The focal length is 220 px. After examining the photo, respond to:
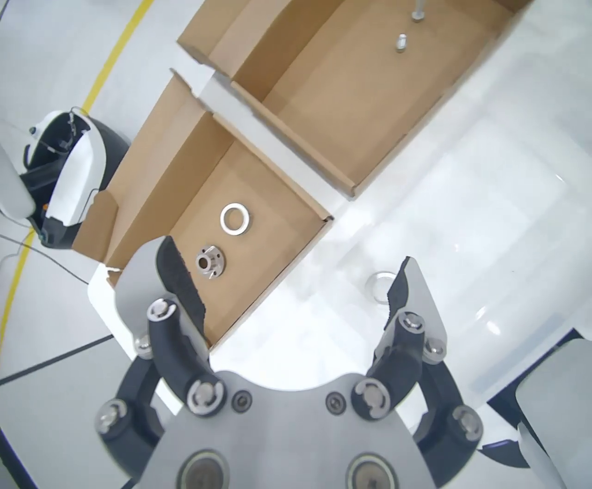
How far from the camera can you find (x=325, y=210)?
0.251m

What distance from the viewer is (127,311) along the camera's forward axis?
0.260 ft

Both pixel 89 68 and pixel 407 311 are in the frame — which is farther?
pixel 89 68

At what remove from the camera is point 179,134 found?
0.332 meters

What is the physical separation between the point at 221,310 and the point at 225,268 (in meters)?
0.073

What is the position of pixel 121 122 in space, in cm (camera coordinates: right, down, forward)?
(-104.3, -77.8, 131.3)

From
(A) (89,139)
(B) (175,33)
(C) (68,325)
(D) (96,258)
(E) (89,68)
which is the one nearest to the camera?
(D) (96,258)

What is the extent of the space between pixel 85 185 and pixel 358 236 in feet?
4.214

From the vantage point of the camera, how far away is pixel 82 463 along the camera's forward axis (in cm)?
39.9

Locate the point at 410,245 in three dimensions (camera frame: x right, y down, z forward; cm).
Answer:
(16.0, -0.3, 28.8)

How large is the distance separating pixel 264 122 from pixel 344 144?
129 mm

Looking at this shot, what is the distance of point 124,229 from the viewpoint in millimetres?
355

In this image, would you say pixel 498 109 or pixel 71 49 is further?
pixel 71 49

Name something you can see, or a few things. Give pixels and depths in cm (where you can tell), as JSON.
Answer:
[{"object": "metal ring", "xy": [235, 218]}, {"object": "flanged hub", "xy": [208, 261], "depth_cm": 35.3}, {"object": "clear tray", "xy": [509, 194]}]

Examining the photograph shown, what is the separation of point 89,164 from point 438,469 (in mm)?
1417

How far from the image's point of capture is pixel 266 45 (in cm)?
27.2

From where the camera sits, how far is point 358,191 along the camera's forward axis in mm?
277

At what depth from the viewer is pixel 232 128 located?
278 mm
